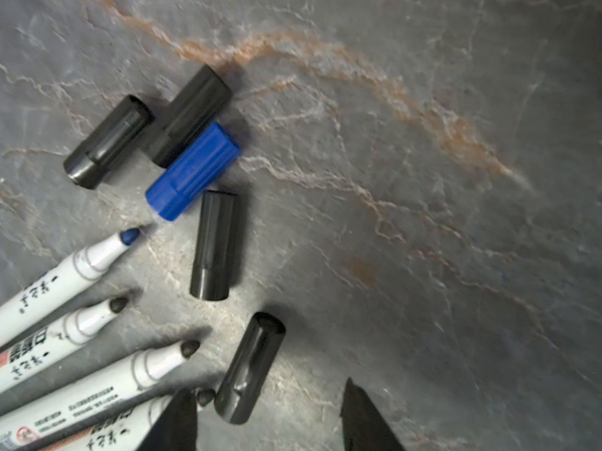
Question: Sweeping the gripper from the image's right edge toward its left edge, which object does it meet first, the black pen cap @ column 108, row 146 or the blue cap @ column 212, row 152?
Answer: The blue cap.

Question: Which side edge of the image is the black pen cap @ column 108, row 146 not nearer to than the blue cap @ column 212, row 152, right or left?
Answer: Right.

